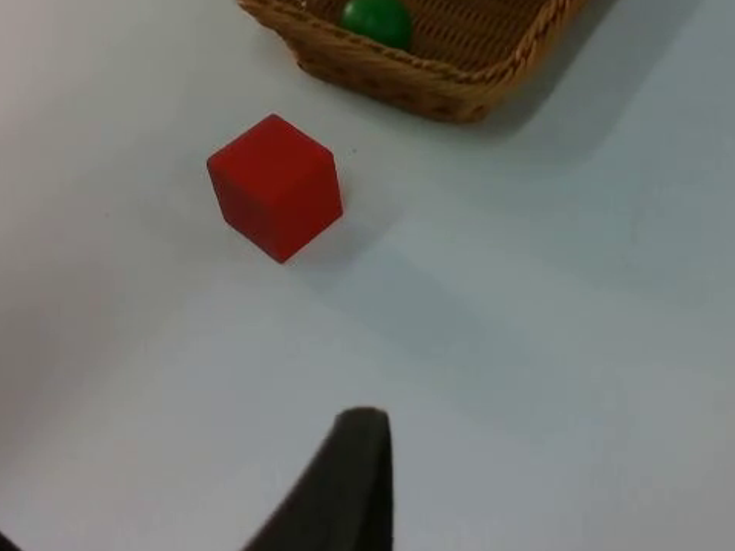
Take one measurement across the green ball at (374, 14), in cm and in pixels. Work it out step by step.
Real size ≈ 4.2 cm
Edge pixels: (347, 3), (412, 30)
Apparent size = √((412 − 347)² + (30 − 3)²) = 70 px
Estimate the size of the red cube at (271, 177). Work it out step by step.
Real size ≈ 6.5 cm
Edge pixels: (240, 137), (316, 235)
Apparent size = √((316 − 240)² + (235 − 137)²) = 124 px
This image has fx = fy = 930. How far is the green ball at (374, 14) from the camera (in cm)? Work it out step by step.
Distance = focal length × real size / apparent size = 930 × 4.2 / 70 = 55.8 cm
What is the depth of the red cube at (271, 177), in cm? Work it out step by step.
Distance = focal length × real size / apparent size = 930 × 6.5 / 124 = 48.8 cm
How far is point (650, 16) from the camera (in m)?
0.616
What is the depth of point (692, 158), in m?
0.531
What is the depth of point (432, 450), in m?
0.419
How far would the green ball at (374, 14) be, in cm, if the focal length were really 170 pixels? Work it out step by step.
Distance = focal length × real size / apparent size = 170 × 4.2 / 70 = 10.2 cm
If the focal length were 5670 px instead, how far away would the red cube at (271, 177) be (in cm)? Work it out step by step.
Distance = focal length × real size / apparent size = 5670 × 6.5 / 124 = 297.2 cm
